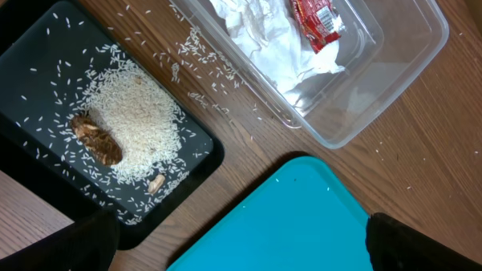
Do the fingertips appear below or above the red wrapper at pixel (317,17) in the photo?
The fingertips appear below the red wrapper at pixel (317,17) in the photo.

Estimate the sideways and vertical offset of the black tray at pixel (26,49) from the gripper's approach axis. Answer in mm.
To center the black tray at pixel (26,49) on the tool axis, the gripper moves 238 mm left and 29 mm up.

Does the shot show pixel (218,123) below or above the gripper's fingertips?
In the shot, pixel (218,123) is above the gripper's fingertips.

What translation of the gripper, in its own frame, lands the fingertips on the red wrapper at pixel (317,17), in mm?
Move the gripper 87 mm right, 58 mm up and 273 mm forward.

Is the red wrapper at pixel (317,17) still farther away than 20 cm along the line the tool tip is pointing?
Yes.

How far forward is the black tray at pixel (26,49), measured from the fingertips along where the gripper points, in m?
Around 0.220 m forward.

